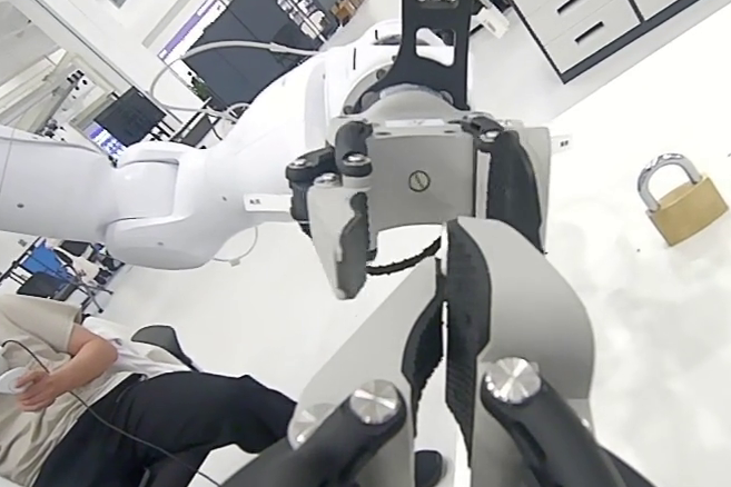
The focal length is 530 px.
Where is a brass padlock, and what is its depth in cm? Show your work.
Location: (694, 201)
Endpoints: (649, 213), (704, 177)
Size in the image = √((704 - 649)² + (213 - 177)²) = 66 px
Physical size ≈ 4.0 cm
Depth = focal length · physical size / size in the image = 530 · 4.0 / 66 = 32.1 cm
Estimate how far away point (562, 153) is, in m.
0.525
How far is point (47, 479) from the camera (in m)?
1.124
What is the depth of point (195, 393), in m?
1.080
